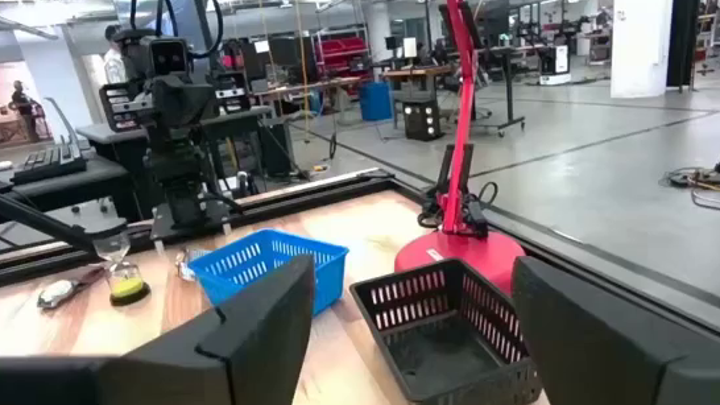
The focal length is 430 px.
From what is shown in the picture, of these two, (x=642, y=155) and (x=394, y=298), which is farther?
(x=642, y=155)

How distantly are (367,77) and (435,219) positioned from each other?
485.0cm

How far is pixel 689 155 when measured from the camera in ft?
11.247

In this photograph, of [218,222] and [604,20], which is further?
[604,20]

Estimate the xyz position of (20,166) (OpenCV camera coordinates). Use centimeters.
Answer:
(-87.5, -9.2, 112.4)

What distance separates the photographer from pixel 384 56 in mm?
5246

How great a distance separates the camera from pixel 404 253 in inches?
19.80

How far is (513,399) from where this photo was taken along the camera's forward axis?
0.289 meters

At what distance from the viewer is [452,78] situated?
223.95 inches

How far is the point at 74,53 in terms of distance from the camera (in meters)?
4.267

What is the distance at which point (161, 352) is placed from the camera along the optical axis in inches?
2.35

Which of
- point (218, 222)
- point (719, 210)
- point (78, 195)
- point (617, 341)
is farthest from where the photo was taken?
point (719, 210)

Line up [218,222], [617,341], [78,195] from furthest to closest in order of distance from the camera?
[78,195] → [218,222] → [617,341]

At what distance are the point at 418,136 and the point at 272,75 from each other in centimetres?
186.0

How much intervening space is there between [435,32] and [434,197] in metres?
5.117

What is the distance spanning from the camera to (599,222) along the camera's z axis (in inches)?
102.81

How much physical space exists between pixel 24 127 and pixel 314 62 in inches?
117.71

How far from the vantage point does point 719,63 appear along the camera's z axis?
17.952ft

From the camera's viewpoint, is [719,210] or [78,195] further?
[719,210]

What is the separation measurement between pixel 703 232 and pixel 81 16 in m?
5.368

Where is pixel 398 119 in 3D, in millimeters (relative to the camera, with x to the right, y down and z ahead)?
(531, -1124, 5784)

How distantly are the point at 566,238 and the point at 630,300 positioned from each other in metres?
2.303

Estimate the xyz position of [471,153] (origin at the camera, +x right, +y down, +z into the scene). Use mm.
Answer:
(133, -58, 505)
